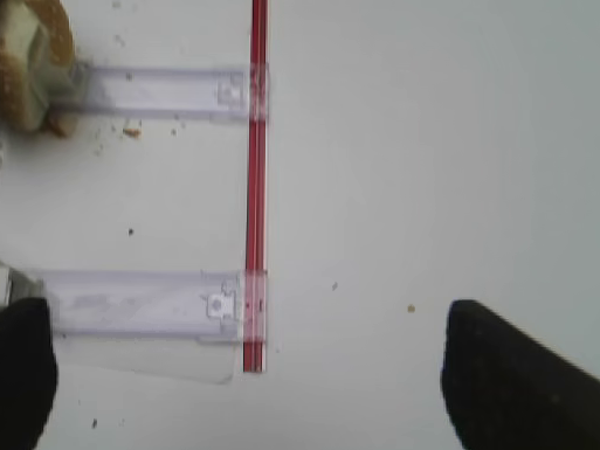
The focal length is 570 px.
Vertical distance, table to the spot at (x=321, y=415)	0.0 cm
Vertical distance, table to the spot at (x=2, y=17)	8.0 cm
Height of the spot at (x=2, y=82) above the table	6.7 cm
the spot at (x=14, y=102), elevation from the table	5.6 cm
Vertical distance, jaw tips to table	18.7 cm
